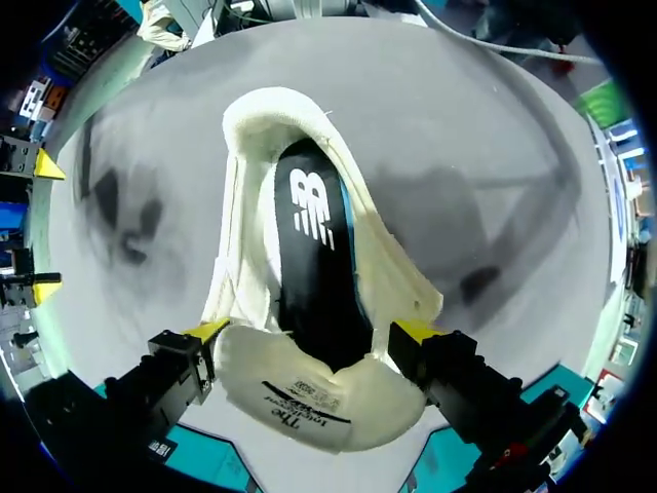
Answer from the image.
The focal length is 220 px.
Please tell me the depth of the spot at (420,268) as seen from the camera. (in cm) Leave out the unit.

19.3

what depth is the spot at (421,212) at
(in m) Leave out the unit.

0.191

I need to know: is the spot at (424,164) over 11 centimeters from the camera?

Yes.

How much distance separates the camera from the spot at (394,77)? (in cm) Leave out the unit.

18.5

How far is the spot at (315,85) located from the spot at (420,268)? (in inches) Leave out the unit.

8.7

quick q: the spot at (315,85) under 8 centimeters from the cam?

No.

